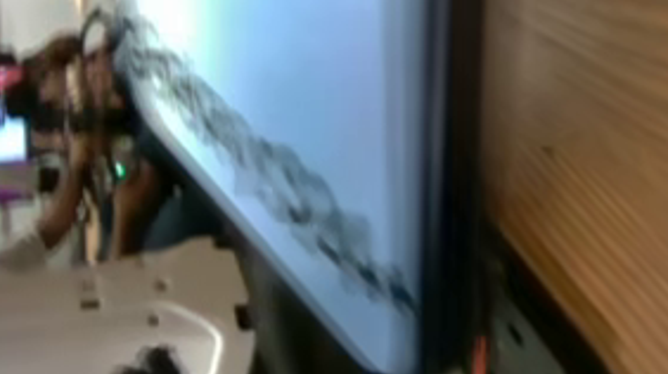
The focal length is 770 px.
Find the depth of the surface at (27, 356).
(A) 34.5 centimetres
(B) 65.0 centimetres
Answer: (A)
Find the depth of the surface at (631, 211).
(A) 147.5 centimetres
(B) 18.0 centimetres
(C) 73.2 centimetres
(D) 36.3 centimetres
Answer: (D)
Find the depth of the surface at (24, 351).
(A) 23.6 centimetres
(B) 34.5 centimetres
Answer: (B)
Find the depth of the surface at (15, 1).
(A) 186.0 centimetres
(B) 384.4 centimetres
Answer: (B)
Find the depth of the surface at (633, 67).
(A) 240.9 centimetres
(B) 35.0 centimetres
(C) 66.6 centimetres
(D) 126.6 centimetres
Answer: (B)
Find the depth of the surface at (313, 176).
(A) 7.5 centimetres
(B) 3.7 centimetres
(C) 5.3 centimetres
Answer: (A)
